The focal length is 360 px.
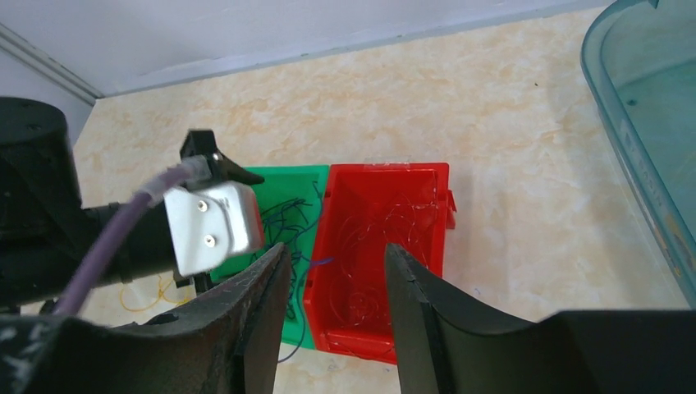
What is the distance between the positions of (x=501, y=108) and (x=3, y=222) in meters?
0.44

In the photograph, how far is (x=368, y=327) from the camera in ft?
1.13

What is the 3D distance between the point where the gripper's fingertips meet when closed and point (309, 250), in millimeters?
278

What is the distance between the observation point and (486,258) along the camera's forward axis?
0.35 metres

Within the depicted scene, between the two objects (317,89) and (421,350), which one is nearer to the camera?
(421,350)

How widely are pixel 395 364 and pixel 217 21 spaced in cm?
57.2

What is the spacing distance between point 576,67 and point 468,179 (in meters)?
0.18

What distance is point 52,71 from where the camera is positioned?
2.373ft

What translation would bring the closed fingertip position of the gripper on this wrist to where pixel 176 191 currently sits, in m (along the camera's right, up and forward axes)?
(-0.094, 0.025, 0.053)

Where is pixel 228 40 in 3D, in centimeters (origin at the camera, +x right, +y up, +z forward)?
(-20.8, 27.6, 61.3)

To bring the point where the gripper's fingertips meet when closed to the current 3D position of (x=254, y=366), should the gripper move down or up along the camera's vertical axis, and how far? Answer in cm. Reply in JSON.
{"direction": "down", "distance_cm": 2.3}

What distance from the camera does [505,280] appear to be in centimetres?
33.8

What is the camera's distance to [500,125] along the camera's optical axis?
0.41 meters

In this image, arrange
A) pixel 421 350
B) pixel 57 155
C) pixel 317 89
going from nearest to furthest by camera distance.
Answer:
pixel 421 350 → pixel 57 155 → pixel 317 89

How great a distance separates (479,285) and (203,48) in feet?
2.00

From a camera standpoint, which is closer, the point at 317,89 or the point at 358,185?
the point at 358,185

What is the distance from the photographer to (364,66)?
52.0 cm

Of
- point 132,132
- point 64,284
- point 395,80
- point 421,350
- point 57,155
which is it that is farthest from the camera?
point 132,132

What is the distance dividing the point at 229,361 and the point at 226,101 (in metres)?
0.60

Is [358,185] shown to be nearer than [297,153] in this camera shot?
Yes

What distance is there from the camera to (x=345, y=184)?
0.37 m

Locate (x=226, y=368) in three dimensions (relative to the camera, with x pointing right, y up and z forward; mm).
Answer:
(-24, -33, 69)

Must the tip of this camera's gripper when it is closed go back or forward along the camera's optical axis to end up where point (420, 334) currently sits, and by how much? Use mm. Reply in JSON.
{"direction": "back", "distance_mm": 63}

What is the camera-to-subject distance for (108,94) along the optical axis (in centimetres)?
78.6

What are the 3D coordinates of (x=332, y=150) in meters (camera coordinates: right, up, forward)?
(-0.021, 0.065, 0.477)

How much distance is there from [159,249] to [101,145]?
59.1 cm

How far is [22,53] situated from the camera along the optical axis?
26.81 inches
